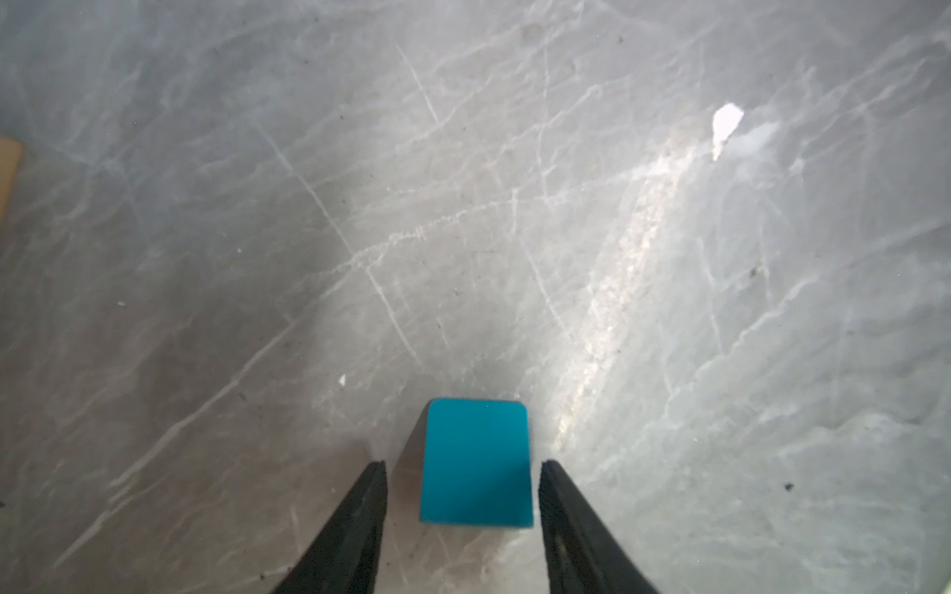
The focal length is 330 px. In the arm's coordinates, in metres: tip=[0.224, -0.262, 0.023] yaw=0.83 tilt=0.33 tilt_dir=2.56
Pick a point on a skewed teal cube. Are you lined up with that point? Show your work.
Skewed teal cube: at (477, 459)
Spot straight below the gripper: (460, 483)
Gap right in the image ≈ 0.005 m
Gap up in the image ≈ 0.008 m
Image right, in the arm's axes = (cos(yaw), sin(yaw)) = (cos(0.83), sin(0.83)) = (0.675, 0.738)
Image up, in the arm's axes = (-sin(yaw), cos(yaw)) = (-0.738, 0.675)
Move = gap right × image right + gap up × image up = 0.005 × (0.675, 0.738) + 0.008 × (-0.738, 0.675) = (-0.003, 0.009) m
Goal = tip + move = (0.224, -0.262) + (-0.003, 0.009) = (0.221, -0.253) m
Length of the move = √((-0.003)² + 0.009²) = 0.009 m
Lined up (within 0.02 m)? 0.009 < 0.02, so yes
